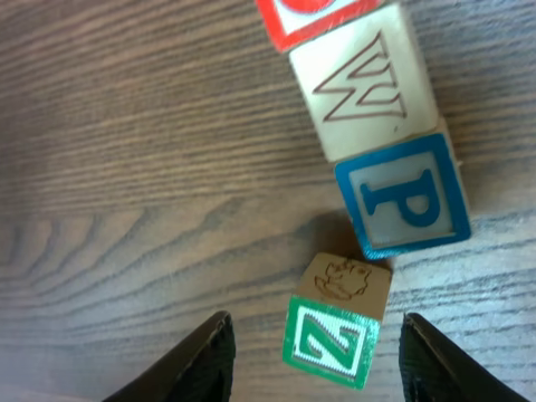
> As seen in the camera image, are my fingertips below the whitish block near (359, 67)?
yes
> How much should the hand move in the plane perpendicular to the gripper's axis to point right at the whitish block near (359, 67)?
right by 11 mm, up by 64 mm
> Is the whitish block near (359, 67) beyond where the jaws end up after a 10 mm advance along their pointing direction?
yes
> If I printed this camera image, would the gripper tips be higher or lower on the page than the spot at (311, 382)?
higher
